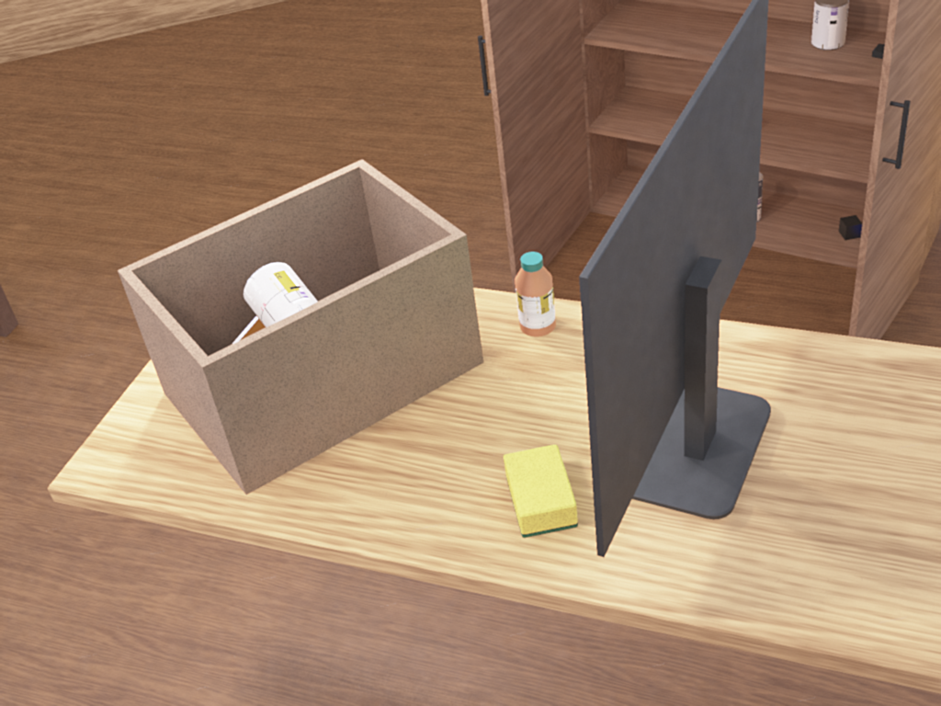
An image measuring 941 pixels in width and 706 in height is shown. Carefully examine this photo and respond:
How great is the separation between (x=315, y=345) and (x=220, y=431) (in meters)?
0.161

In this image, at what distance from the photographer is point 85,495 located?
1562 millimetres

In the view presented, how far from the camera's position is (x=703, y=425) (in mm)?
1433

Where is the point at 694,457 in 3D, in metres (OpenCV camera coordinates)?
(0.278, 0.130, 1.475)

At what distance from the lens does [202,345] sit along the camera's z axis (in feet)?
5.516

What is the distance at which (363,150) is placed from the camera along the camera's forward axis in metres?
3.616

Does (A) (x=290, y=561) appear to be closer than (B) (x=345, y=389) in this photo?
No

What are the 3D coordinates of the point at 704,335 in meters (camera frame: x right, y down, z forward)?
(0.264, -0.019, 1.343)

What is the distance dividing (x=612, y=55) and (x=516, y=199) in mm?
554

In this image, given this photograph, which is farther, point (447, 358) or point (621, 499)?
point (447, 358)

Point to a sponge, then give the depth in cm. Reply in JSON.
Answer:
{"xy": [540, 491], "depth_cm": 142.2}

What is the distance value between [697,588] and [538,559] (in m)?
0.187

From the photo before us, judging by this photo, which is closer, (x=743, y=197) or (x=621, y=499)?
(x=621, y=499)

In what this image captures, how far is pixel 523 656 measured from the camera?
7.128ft

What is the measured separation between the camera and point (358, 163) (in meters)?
1.697

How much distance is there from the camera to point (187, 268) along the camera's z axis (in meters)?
1.604

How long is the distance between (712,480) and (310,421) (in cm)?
51.3

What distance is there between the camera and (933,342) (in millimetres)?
2688
